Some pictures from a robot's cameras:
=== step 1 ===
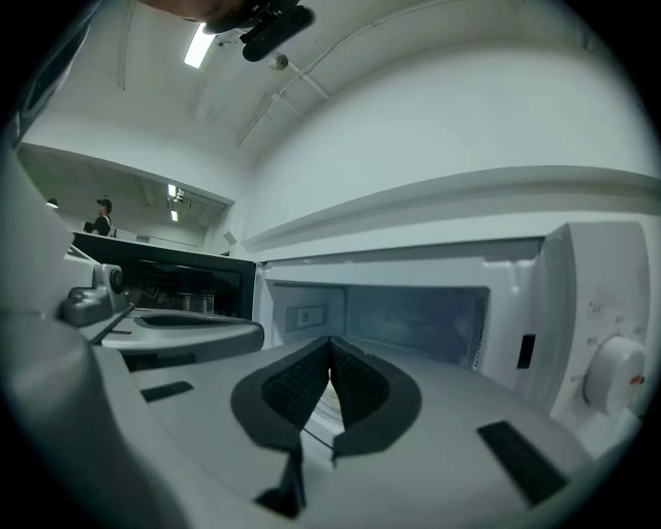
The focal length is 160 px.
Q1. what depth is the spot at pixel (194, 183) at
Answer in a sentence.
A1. The picture puts the spot at pixel (194, 183) at a depth of 5.3 feet.

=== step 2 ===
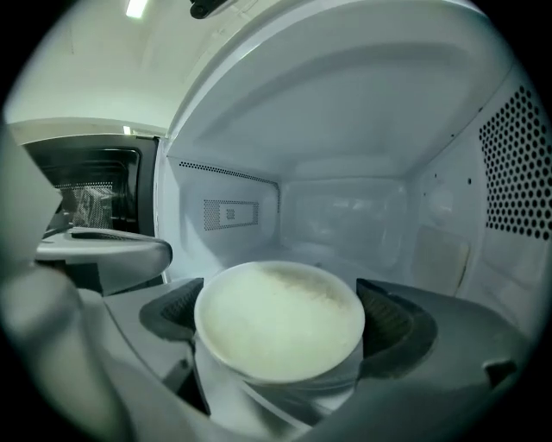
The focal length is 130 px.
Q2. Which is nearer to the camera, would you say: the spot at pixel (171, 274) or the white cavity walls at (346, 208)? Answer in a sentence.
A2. Of the spot at pixel (171, 274) and the white cavity walls at (346, 208), the one in front from the camera's view is the spot at pixel (171, 274).

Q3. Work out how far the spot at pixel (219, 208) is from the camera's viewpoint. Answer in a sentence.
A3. In this image, the depth of the spot at pixel (219, 208) is roughly 0.7 feet.

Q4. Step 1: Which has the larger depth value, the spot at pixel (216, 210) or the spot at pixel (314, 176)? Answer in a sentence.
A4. Of the spot at pixel (216, 210) and the spot at pixel (314, 176), the more distant from the viewpoint is the spot at pixel (216, 210).

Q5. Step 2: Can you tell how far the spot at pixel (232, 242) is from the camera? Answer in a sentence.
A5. In camera coordinates, the spot at pixel (232, 242) has a depth of 0.8 feet.

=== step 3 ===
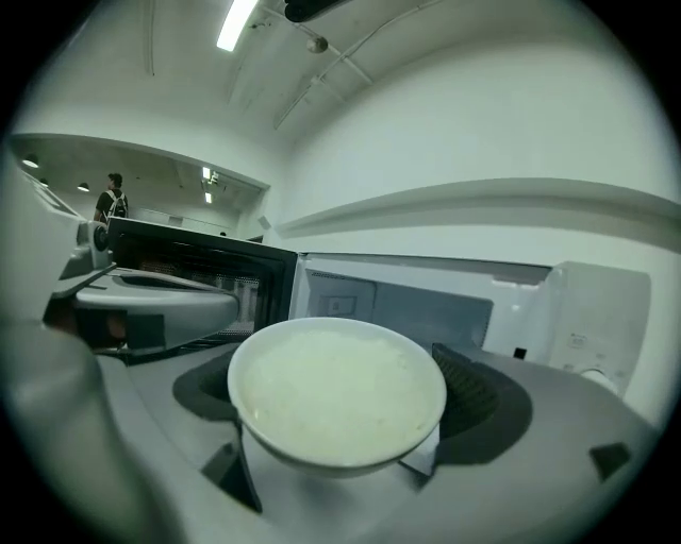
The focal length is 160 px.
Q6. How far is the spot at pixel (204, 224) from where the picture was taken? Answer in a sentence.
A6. The camera sees the spot at pixel (204, 224) at a depth of 14.7 feet.

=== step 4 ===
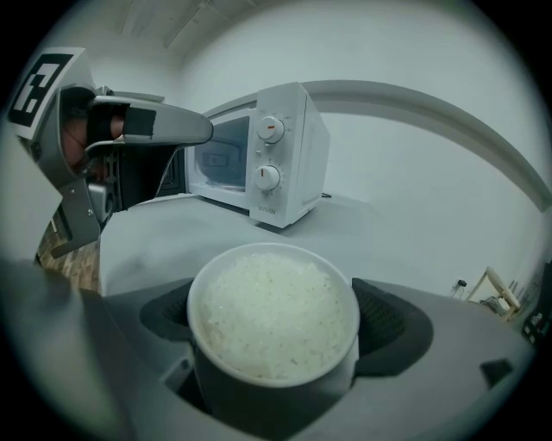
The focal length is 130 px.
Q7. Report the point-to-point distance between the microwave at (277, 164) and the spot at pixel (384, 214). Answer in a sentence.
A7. From the microwave at (277, 164) to the spot at pixel (384, 214) it is 2.8 feet.

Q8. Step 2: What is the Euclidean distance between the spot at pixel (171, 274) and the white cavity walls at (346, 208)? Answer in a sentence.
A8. The 3D distance between the spot at pixel (171, 274) and the white cavity walls at (346, 208) comes to 1.0 feet.

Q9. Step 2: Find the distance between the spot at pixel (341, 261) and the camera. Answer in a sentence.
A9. The spot at pixel (341, 261) appears at a camera distance of 0.8 feet.

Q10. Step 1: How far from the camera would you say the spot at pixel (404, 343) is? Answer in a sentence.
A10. From the lens, the spot at pixel (404, 343) is about 1.0 feet away.

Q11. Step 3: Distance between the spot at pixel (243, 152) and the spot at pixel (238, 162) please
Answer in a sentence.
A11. The distance of the spot at pixel (243, 152) from the spot at pixel (238, 162) is about 0.6 feet.

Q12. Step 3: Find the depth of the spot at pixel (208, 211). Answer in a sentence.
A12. In camera coordinates, the spot at pixel (208, 211) has a depth of 14.4 feet.

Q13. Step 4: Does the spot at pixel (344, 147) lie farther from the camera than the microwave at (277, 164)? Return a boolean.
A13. True

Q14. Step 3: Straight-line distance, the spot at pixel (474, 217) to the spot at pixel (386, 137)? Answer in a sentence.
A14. Taking depth into account, the spot at pixel (474, 217) and the spot at pixel (386, 137) are 2.6 feet apart.

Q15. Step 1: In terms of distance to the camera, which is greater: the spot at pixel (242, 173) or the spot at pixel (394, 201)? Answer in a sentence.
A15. Between the spot at pixel (394, 201) and the spot at pixel (242, 173), the one that lies farther from the camera is the spot at pixel (242, 173).

